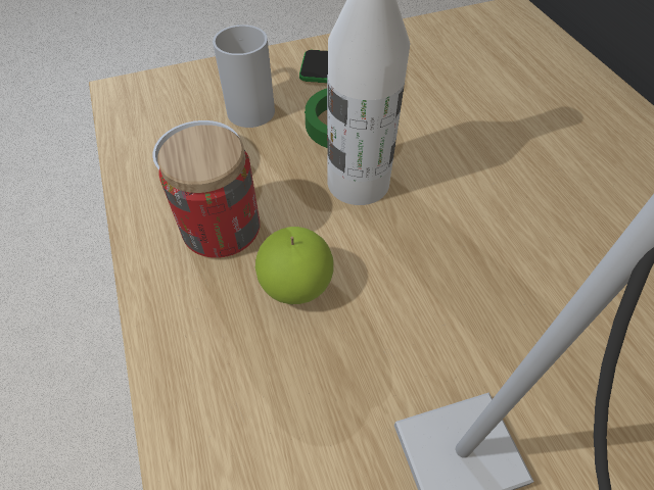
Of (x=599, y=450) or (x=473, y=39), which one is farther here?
(x=473, y=39)

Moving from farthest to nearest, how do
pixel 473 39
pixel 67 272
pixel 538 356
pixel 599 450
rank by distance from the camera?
1. pixel 67 272
2. pixel 473 39
3. pixel 538 356
4. pixel 599 450

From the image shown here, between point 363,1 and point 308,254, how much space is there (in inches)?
8.74

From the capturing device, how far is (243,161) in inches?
18.62

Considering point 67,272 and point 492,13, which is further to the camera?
point 67,272

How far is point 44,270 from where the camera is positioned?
1.377m

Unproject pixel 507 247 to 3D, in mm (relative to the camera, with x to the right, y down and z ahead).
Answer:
(200, 3, 550)

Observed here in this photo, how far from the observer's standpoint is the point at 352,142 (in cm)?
51.1

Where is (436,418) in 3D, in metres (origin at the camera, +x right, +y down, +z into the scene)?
(0.094, 0.148, 0.424)

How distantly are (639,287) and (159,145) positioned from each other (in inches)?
21.69

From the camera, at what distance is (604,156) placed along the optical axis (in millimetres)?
636

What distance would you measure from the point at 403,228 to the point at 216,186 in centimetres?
22.1

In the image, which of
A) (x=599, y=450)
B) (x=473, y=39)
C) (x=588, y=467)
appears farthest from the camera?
(x=473, y=39)

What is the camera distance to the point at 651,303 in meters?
0.508

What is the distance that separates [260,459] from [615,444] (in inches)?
11.98

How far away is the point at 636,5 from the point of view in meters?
0.680

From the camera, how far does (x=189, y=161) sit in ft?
1.515

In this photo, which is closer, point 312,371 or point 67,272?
point 312,371

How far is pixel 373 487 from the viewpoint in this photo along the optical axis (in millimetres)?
406

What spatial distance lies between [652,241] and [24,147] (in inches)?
75.06

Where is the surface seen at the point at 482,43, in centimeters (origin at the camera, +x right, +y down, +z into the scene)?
(24.8, -32.1, 78.9)

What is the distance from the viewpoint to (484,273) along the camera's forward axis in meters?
0.530

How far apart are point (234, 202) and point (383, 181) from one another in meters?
0.181
